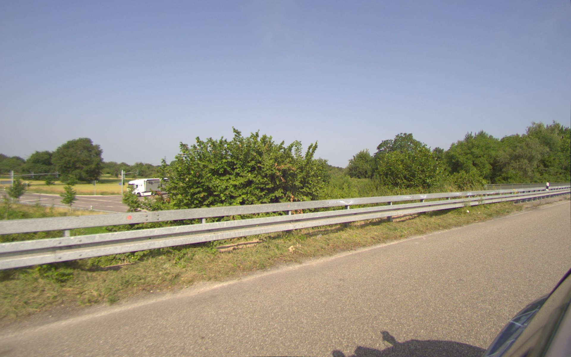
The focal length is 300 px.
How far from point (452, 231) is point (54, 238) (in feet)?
33.9

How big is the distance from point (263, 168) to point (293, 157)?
122cm

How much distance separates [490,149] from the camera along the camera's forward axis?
2087 inches

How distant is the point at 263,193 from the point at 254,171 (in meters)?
0.93

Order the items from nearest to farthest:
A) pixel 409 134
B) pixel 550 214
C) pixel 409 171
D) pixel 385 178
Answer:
pixel 550 214, pixel 409 171, pixel 385 178, pixel 409 134

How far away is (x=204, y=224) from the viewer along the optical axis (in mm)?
8865

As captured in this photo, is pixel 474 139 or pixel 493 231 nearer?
pixel 493 231

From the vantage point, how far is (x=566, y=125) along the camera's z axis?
202 ft

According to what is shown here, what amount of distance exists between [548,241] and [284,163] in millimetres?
6962

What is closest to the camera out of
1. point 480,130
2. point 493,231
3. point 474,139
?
point 493,231

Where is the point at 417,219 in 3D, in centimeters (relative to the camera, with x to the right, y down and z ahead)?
(434, 136, 948)

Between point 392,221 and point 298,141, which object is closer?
point 392,221

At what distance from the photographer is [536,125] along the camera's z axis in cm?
5690

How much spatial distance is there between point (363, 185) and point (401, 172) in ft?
9.80

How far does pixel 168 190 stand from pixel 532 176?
51.8 metres

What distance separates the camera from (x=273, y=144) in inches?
481

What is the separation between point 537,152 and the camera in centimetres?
4368

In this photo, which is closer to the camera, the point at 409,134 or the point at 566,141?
the point at 566,141

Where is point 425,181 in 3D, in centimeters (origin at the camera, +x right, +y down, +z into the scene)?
(748, 32, 1535)

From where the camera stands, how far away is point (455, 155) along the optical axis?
57612 millimetres

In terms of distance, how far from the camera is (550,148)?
144 ft

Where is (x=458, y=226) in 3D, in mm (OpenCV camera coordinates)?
(5392, 1516, 9010)

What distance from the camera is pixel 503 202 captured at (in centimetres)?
1433
